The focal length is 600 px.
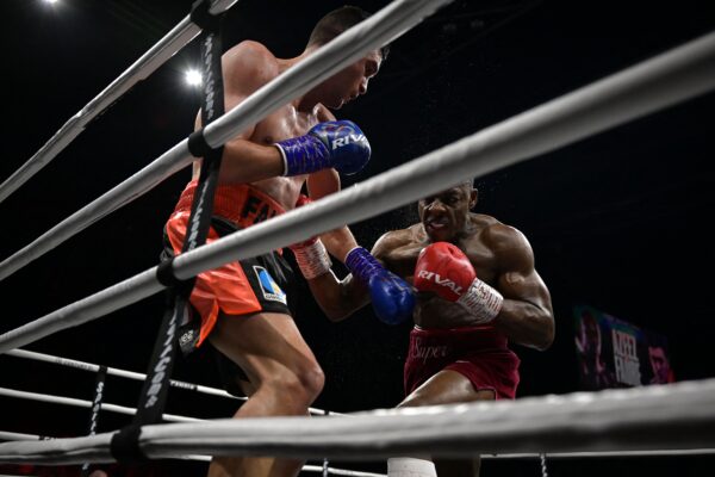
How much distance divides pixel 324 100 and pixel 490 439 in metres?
1.30

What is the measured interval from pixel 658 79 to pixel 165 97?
471 cm

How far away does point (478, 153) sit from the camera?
0.53m

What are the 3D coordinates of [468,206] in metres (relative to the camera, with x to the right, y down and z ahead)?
(0.40, -0.11, 2.17)

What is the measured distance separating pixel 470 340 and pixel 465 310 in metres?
0.09

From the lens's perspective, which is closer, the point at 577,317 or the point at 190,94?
the point at 190,94

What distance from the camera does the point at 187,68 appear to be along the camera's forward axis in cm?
455

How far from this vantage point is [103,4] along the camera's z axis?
155 inches

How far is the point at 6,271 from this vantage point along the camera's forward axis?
4.67 ft

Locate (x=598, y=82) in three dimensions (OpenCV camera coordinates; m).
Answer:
(0.19, -0.12, 0.46)

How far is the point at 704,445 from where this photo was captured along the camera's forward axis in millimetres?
367

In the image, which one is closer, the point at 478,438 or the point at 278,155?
the point at 478,438

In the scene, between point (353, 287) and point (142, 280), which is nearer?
point (142, 280)

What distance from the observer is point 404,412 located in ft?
1.64

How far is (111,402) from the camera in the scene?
5.02 m

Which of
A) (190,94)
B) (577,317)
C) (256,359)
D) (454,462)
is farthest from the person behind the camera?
(577,317)

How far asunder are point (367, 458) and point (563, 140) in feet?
1.02

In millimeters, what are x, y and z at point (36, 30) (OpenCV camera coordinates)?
(-2105, -1363, 3961)

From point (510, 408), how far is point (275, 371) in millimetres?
737

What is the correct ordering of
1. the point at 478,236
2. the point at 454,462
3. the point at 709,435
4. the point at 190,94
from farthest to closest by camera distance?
1. the point at 190,94
2. the point at 478,236
3. the point at 454,462
4. the point at 709,435

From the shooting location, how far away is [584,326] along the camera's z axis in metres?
7.15

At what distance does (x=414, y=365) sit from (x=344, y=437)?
5.03 ft

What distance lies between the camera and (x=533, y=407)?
42 centimetres
